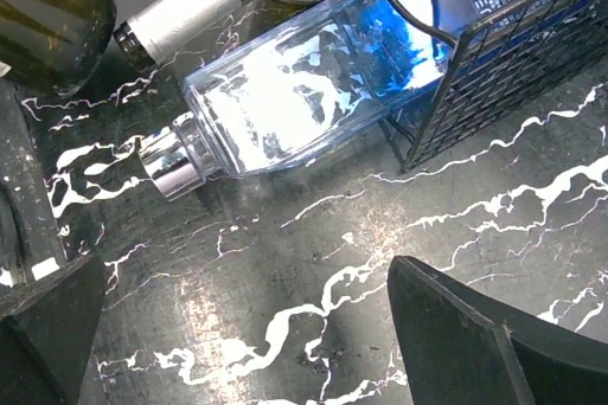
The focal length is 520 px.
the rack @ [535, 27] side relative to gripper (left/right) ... Right
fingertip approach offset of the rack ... 0.075m
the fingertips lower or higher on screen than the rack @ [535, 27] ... Lower
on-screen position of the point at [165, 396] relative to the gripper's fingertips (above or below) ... Below
